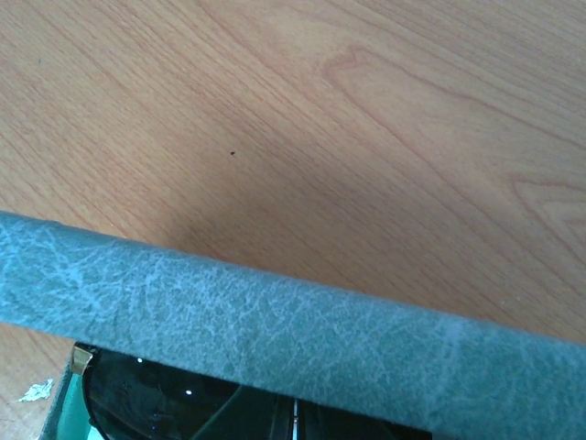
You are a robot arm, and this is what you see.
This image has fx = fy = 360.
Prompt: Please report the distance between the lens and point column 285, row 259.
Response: Approx. 0.139 meters.

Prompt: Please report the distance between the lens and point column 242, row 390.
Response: Approx. 0.061 meters.

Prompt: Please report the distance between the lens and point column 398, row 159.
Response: Approx. 0.148 meters.

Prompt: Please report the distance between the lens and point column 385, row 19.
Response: Approx. 0.164 meters.

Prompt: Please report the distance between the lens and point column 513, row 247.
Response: Approx. 0.137 meters.

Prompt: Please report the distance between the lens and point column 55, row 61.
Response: Approx. 0.166 meters.

